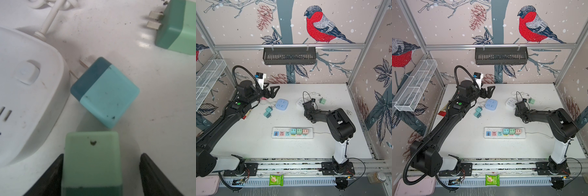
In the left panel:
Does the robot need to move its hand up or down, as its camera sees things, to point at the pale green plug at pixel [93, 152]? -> Up.
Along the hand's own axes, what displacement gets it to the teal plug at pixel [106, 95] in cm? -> 0 cm right, 5 cm up, 2 cm forward.
